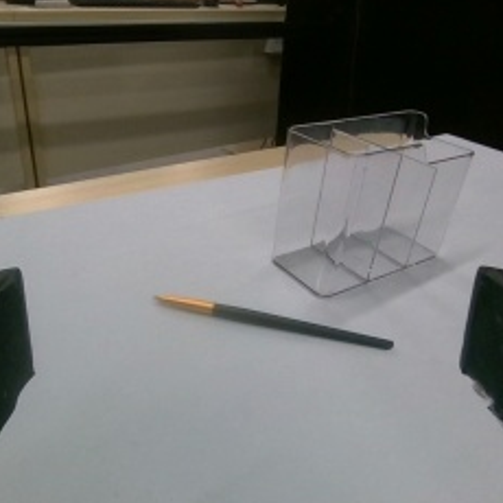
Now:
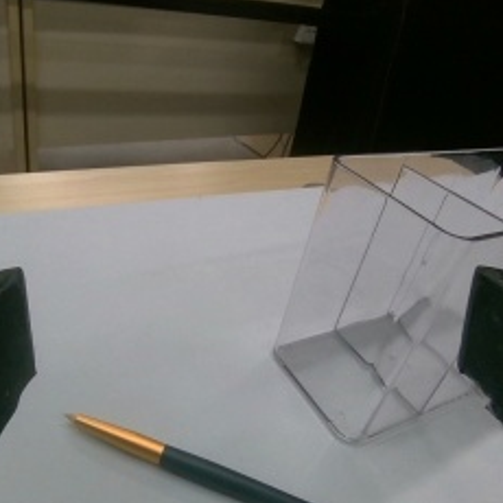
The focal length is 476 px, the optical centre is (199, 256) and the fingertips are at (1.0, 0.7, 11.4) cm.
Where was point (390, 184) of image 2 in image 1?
[328, 141]
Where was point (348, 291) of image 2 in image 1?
[314, 223]
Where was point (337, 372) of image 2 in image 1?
[315, 266]
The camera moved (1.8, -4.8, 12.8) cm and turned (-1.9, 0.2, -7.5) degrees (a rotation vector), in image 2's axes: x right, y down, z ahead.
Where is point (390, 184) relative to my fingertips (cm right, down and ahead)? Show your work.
Match in image 1: (328, 141)
Lens distortion: small
Corrected for the turn = (328, 141) rotated by (1.9, -0.2, 7.5) degrees = (342, 142)
Parallax in x = 342 - 390 = -48 px
Pixels from centre = 342 - 199 = 143 px
Depth = (focal length · move right - pixels from centre · move ahead) / parallax = (476 · 1.8 - 143 · 12.8) / (-48) = (856.8 - 1830.4) / (-48) = -973.6 / (-48) = 20.3 cm
Right of the camera = (x - centre x) · depth / focal length = (390 - 199) · 20.3 / 476 = 8.1 cm
Down from the camera = (y - centre y) · depth / focal length = (184 - 256) · 20.3 / 476 = -3.1 cm
From the fingertips = (right, down, depth) - fingertips = (8.1, -3.1, 20.3) - (1.0, 0.7, 11.4) = (7.1, -3.8, 8.9) cm
Would closing now pinch that exact spot? no
